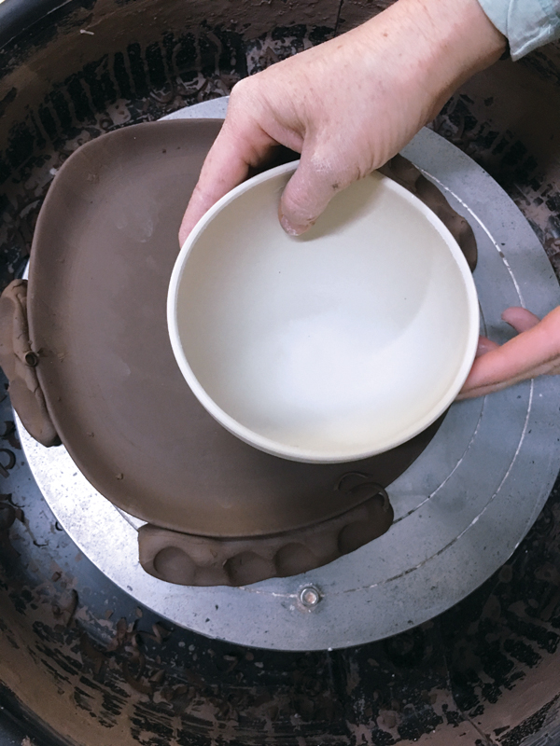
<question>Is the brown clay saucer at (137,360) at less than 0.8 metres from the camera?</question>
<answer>Yes.</answer>
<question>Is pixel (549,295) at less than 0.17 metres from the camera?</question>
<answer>No.</answer>
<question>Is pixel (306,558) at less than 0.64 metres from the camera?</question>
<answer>Yes.</answer>
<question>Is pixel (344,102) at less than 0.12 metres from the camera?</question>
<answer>No.</answer>
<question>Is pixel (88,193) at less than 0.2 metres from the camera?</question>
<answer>No.</answer>
